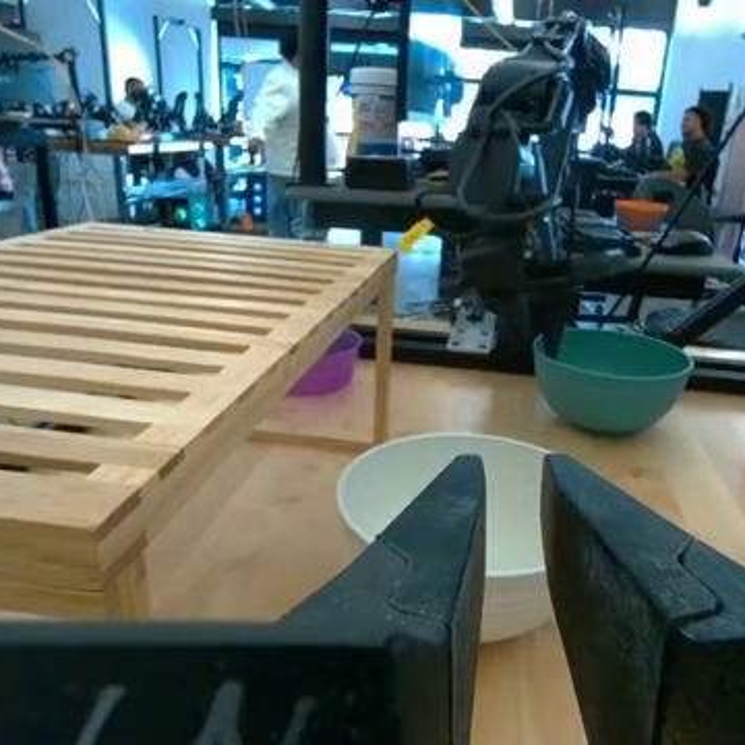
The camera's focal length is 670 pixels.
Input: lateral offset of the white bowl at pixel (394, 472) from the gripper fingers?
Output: left 0.049 meters
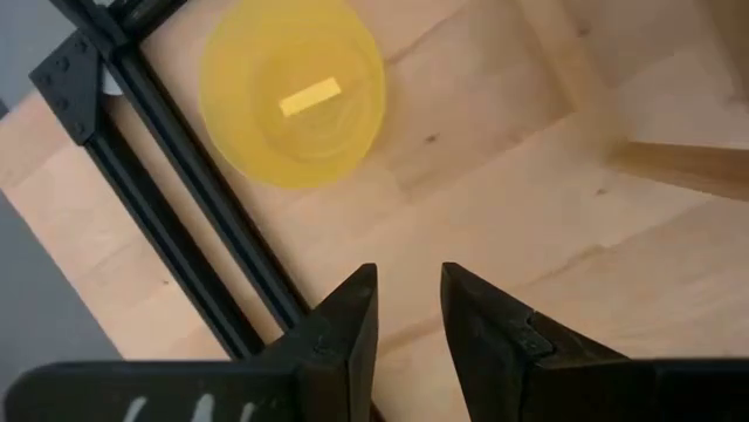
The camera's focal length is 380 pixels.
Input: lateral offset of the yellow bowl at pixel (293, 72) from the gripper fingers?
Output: left 0.069 meters
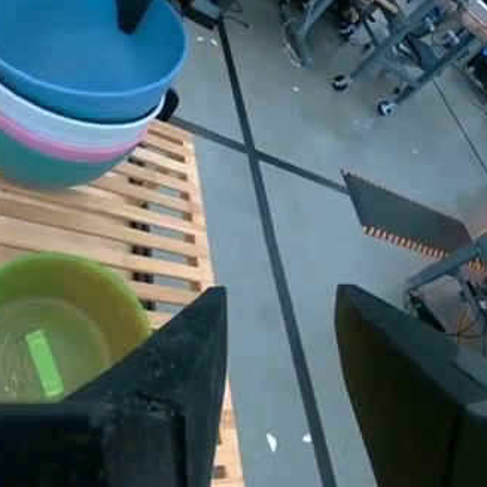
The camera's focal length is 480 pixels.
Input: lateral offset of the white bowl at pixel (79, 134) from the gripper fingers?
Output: left 0.114 meters
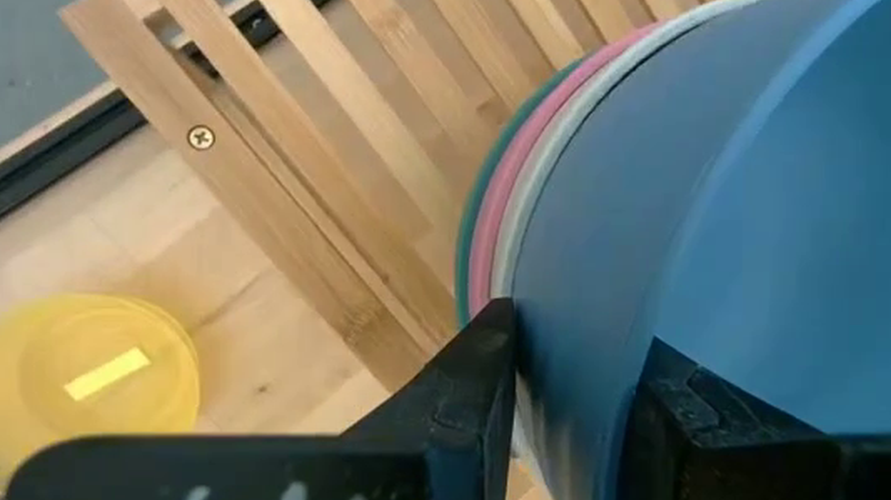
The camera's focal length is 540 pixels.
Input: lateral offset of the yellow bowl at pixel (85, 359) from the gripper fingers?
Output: left 0.269 meters
